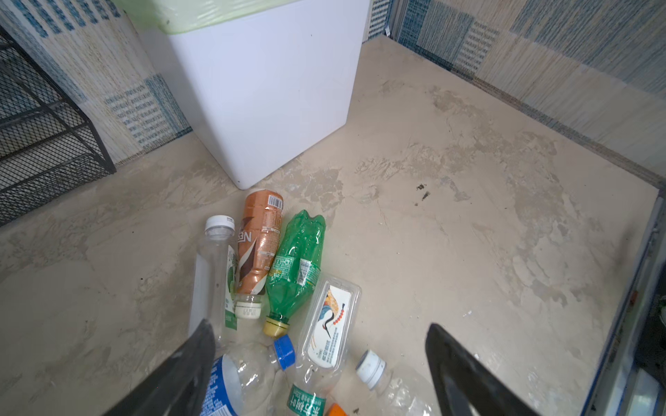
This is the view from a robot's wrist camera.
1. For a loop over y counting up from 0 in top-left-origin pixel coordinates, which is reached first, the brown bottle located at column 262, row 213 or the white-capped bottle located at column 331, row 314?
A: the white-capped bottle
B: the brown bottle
B: the brown bottle
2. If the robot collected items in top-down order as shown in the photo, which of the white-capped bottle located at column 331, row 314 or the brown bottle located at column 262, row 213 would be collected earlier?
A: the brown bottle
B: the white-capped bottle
A: the brown bottle
